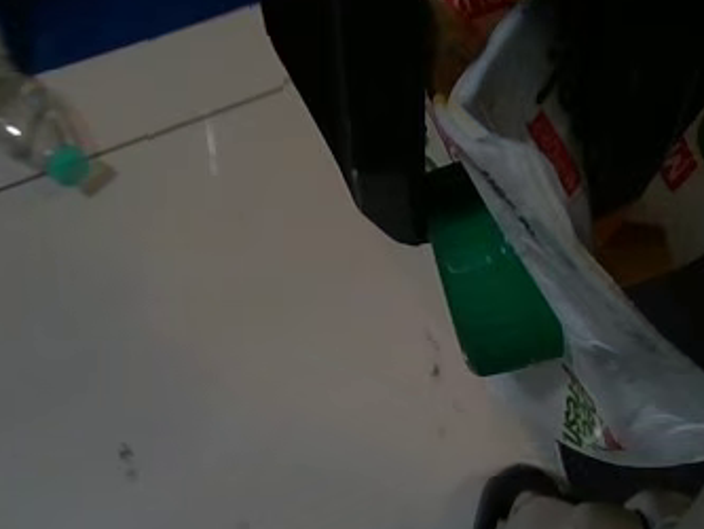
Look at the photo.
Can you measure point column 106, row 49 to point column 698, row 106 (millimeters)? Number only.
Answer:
743
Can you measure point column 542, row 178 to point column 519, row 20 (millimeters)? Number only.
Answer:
15
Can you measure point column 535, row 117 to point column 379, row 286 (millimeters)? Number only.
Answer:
581
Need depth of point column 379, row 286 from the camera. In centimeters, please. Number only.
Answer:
66.0
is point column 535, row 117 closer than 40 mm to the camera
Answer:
No.
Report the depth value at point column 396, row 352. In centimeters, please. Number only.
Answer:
63.7
